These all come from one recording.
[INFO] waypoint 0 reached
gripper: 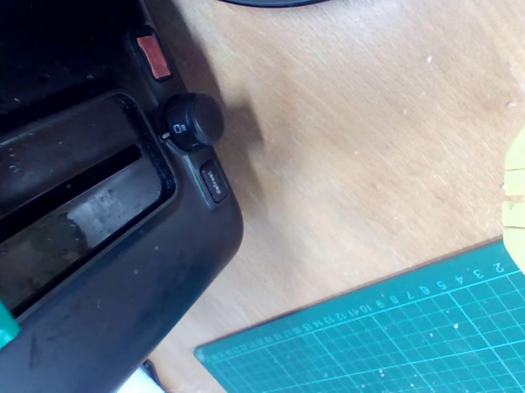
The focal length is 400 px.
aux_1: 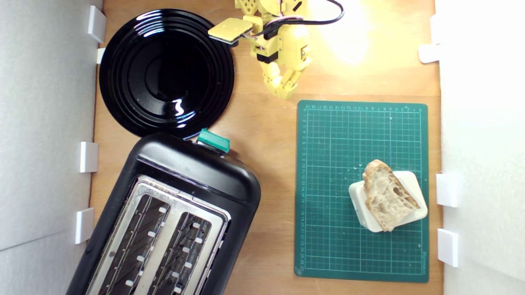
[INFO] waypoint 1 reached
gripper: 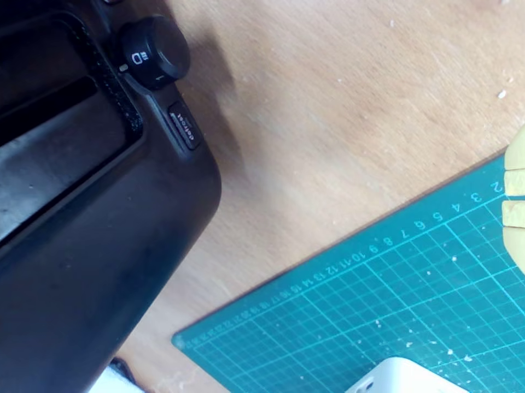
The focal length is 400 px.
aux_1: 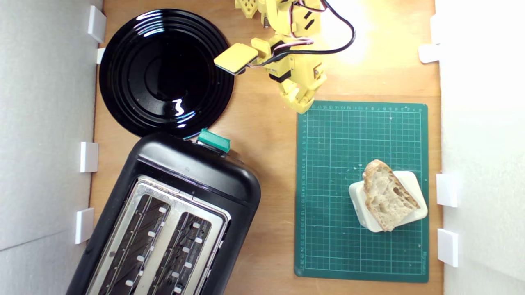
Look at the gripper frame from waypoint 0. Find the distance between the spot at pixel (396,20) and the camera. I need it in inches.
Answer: About 11.1 inches.
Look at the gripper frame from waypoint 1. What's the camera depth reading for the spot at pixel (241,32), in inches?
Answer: About 12.0 inches.
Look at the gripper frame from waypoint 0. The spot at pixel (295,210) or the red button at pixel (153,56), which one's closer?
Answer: It's the red button at pixel (153,56).
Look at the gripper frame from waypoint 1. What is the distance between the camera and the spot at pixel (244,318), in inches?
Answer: Depth: 18.3 inches.
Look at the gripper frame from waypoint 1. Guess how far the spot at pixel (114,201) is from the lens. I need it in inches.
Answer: I'd estimate 8.9 inches.
